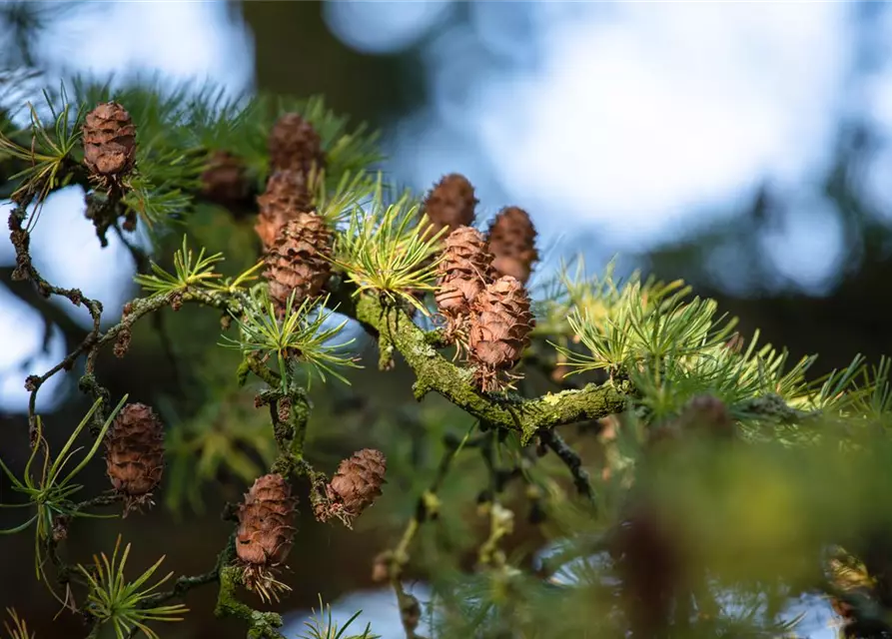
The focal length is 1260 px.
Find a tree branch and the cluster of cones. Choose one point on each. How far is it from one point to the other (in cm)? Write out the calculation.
Tree branch: at (475, 398), depth ≈ 36.5 cm
Cluster of cones: at (482, 280), depth ≈ 36.9 cm
Offset across the image ≈ 3.5 cm
Depth offset = 36.9 - 36.5 = 0.4 cm
Distance = sqrt(offset across the image^2 + depth offset^2) = sqrt(3.5^2 + 0.4^2) = 3.5 cm
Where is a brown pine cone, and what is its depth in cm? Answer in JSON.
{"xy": [265, 532], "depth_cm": 34.8}
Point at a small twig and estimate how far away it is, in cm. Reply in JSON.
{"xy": [569, 462], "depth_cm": 42.3}
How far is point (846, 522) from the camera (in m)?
0.291
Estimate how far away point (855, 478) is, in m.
0.297
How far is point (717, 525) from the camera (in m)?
0.283
